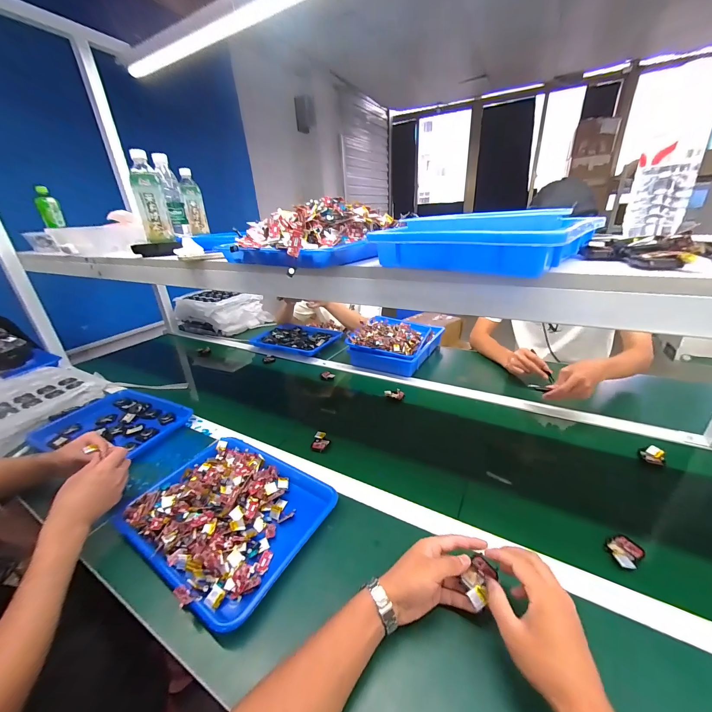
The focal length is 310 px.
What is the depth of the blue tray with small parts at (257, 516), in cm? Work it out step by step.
Opposite edges: (297, 469), (179, 605)
Real size ≈ 32.5 cm
Size in pixels = √((297 − 179)² + (605 − 469)²) = 180 px
Distance = focal length × real size ÷ size in pixels = 310 × 32.5 ÷ 180 = 56.0 cm
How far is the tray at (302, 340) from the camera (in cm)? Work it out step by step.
Opposite edges: (250, 342), (342, 334)
Real size ≈ 36.5 cm
Size in pixels = √((342 − 250)² + (342 − 334)²) = 92 px
Distance = focal length × real size ÷ size in pixels = 310 × 36.5 ÷ 92 = 123.0 cm
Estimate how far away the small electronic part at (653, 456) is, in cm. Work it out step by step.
Opposite edges: (638, 451), (665, 458)
Real size ≈ 5.9 cm
Size in pixels = √((665 − 638)² + (458 − 451)²) = 28 px
Distance = focal length × real size ÷ size in pixels = 310 × 5.9 ÷ 28 = 65.3 cm
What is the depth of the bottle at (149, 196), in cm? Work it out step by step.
Opposite edges: (136, 148), (161, 243)
Real size ≈ 22.0 cm
Size in pixels = √((161 − 136)² + (243 − 148)²) = 98 px
Distance = focal length × real size ÷ size in pixels = 310 × 22.0 ÷ 98 = 69.6 cm
